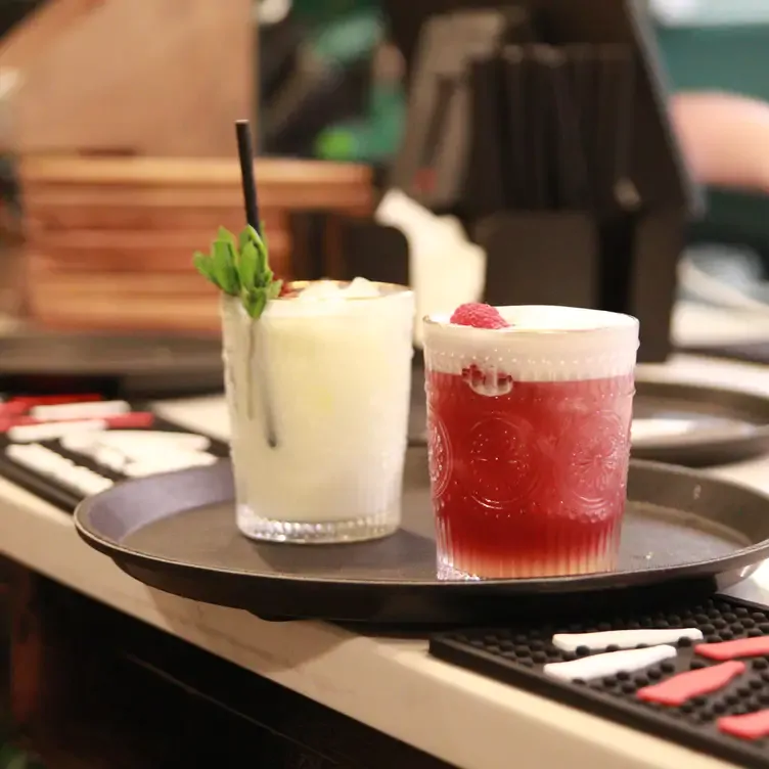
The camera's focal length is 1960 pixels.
the mint sprig garnish at [240, 269] camera range (m): 0.760
camera-to-white cocktail at [319, 411] distance (m): 0.778
the cocktail glass at [530, 441] depth (m): 0.690
the black drinking straw at [254, 221] z distance from camera (m): 0.790
camera range to the raspberry garnish at [479, 316] (m): 0.705
